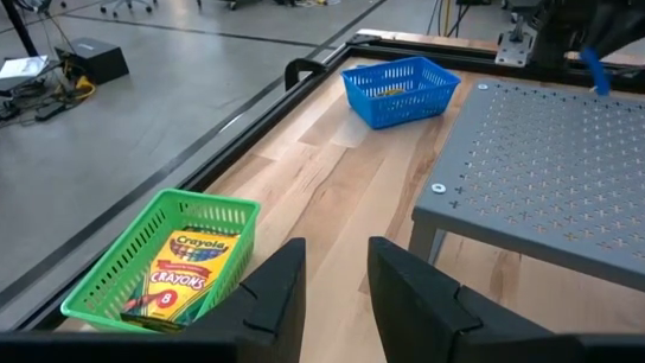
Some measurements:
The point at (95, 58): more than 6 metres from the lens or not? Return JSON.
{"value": false}
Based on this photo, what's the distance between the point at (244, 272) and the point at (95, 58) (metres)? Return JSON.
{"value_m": 3.04}
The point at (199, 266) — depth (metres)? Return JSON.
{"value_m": 0.34}
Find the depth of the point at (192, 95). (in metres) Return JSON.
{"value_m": 2.63}
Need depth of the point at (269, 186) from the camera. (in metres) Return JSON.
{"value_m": 0.48}
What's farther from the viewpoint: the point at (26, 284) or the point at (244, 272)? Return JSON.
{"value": "point at (26, 284)"}
